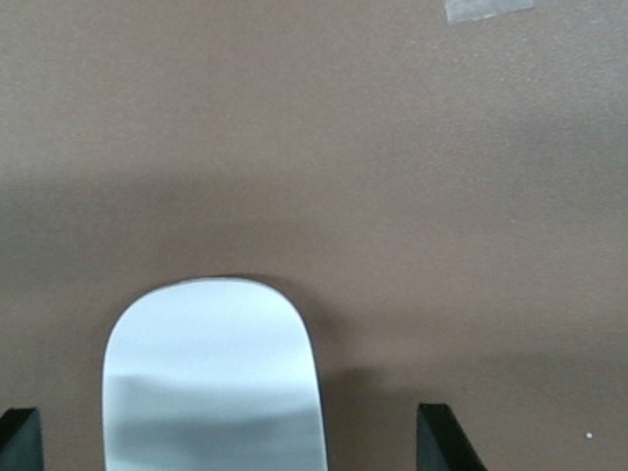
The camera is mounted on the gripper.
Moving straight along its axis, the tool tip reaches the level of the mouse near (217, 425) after 0.007 m.
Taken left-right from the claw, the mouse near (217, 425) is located 0.005 m to the left.
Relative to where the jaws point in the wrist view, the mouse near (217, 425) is 0.005 m down.
